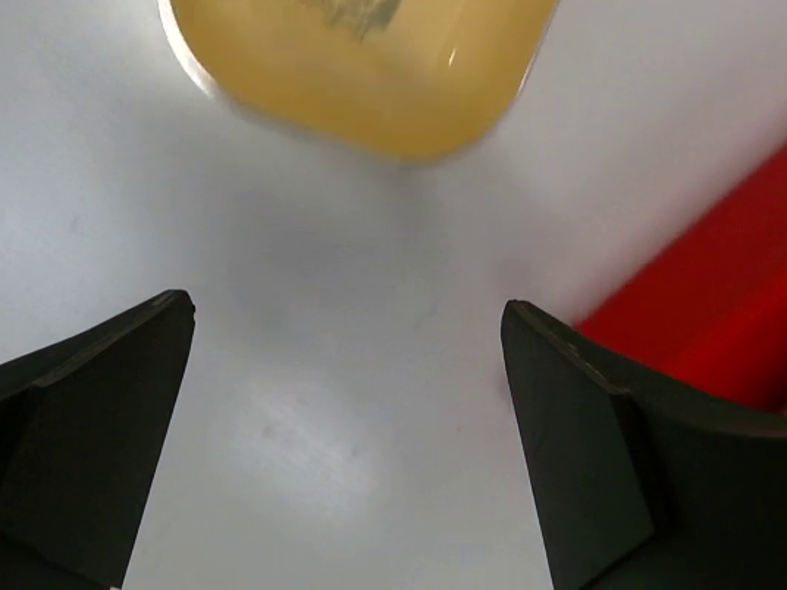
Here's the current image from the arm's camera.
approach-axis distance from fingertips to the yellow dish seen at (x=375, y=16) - 14.8 cm.
